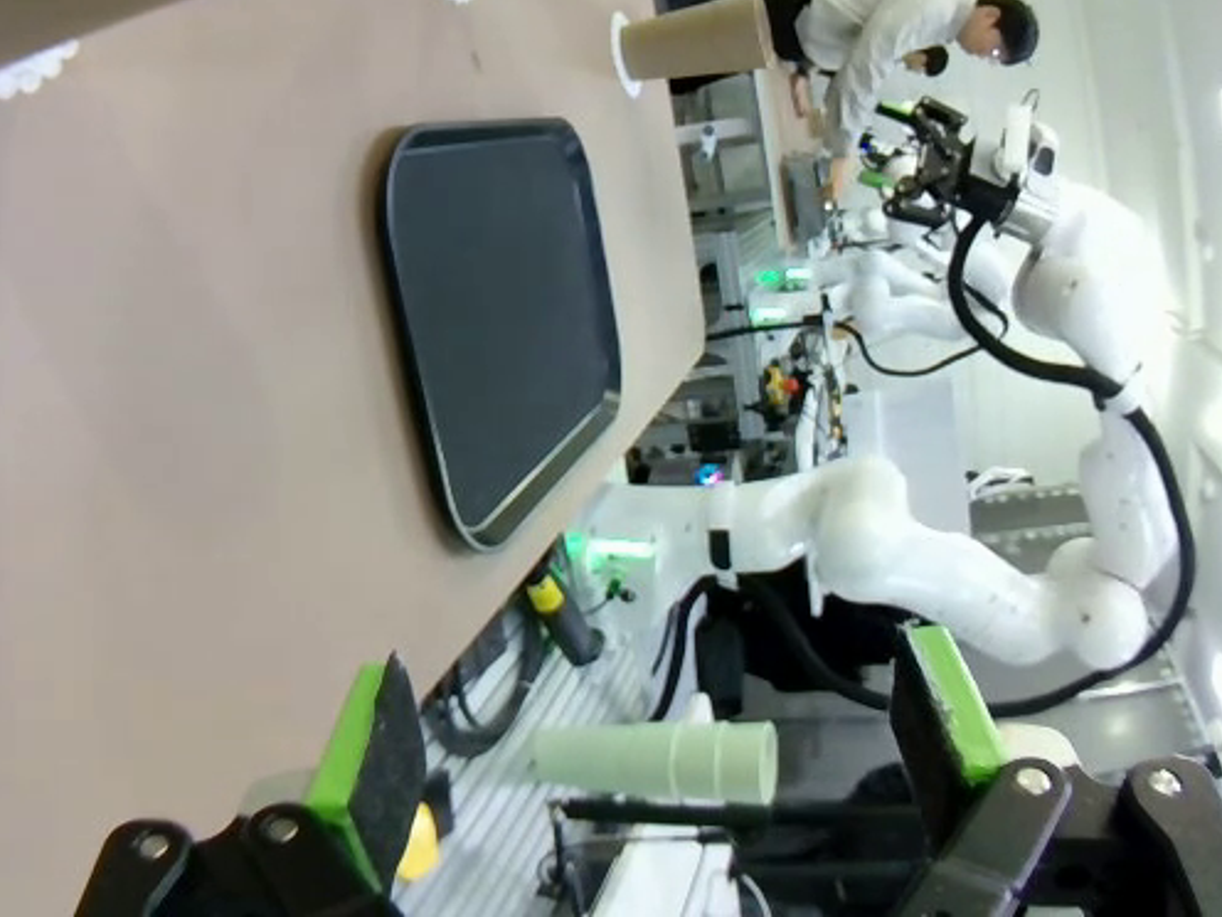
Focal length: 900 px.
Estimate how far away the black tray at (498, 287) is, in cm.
61.5
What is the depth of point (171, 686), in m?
0.302
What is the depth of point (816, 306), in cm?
263.1
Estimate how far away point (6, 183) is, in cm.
25.6
